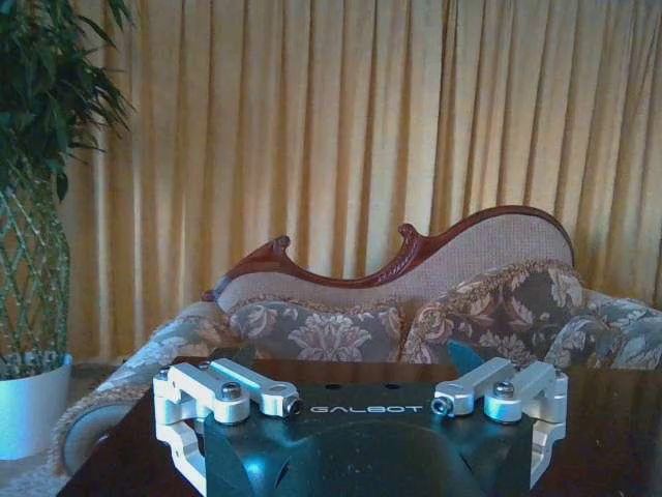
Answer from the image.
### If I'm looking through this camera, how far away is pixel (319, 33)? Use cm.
It's about 222cm away.

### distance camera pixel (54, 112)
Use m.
1.48m.

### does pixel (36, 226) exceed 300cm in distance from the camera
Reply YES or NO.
NO

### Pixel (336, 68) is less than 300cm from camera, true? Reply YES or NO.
YES

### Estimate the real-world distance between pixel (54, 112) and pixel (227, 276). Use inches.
Straight line: 35in.

